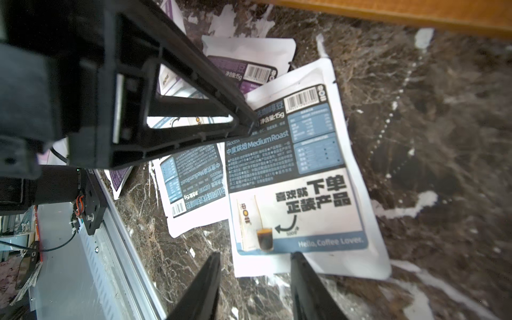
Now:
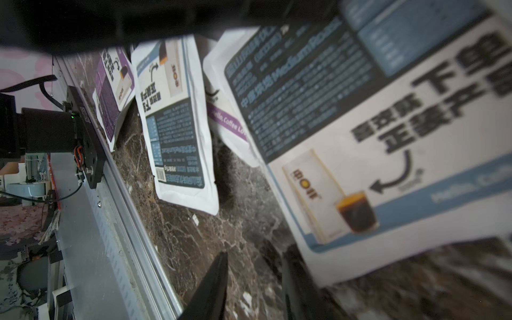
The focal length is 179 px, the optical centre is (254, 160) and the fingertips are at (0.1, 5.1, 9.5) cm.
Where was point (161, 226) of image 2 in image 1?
[161, 263]
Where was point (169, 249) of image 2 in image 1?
[167, 283]
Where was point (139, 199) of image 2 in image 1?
[139, 240]
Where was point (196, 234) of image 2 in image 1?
[193, 264]
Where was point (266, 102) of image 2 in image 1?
[240, 157]
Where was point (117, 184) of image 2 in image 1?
[117, 229]
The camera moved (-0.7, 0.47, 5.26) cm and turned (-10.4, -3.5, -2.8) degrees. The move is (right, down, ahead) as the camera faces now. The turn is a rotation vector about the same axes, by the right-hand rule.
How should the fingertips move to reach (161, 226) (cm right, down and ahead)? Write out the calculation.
In image 1: (161, 263)
Lens distortion: small
Without the rotation = (161, 263) rotated by (10.4, 3.5, 2.8) degrees = (177, 217)
Parallax in x = 177 - 161 = 16 px
Pixels from centre = 177 - 254 = -77 px
Depth = (focal length * move right - pixels from centre * move ahead) / parallax = (179 * (-0.7) - (-77) * 5.26) / 16 = (-125.3 - (-405.02)) / 16 = 279.72 / 16 = 17.5 cm
Right of the camera ~ -9.0 cm
Down from the camera ~ 6.1 cm
Offset = (right, down, depth) - fingertips = (-9.0, 6.1, 17.5) - (0.1, 5.1, 9.5) = (-9.1, 1.0, 8.0) cm
Would the fingertips close on that exact spot? no
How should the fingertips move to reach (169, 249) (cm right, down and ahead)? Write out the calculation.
In image 1: (167, 283)
Lens distortion: small, but non-square pixels can throw off triangulation
Estimated depth ~ 17.3 cm
Right of the camera ~ -8.2 cm
Down from the camera ~ 8.0 cm
Offset = (right, down, depth) - fingertips = (-8.2, 8.0, 17.3) - (0.1, 5.1, 9.5) = (-8.3, 2.9, 7.8) cm
Would the fingertips close on that exact spot? no
